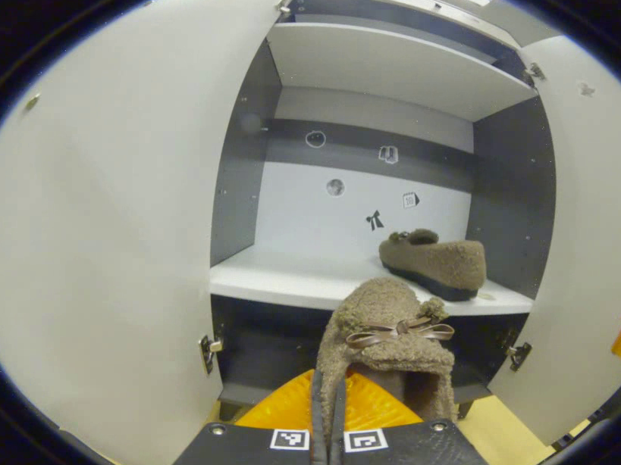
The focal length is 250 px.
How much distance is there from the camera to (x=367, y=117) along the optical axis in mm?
730

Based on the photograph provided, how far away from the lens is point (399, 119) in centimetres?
72.9

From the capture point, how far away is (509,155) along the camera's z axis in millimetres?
541

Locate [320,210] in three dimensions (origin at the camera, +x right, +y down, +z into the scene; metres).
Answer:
(0.032, -0.081, 0.796)

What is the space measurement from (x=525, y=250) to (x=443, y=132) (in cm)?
55.4

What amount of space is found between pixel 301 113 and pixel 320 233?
1.545ft

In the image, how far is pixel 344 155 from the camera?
0.76 m

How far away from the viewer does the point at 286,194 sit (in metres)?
0.79

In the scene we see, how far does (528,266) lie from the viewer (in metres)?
0.45

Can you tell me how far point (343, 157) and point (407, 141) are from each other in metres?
0.24

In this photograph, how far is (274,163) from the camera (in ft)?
2.52

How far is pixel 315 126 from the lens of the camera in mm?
744

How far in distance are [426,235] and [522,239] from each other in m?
0.31

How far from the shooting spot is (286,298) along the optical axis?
1.418 ft

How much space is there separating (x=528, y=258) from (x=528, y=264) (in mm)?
19

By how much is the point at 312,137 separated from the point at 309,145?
3.5cm

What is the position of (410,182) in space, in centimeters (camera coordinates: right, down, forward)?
(34.2, -20.0, 77.2)

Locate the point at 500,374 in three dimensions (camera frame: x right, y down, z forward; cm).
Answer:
(54.1, 45.0, 41.2)
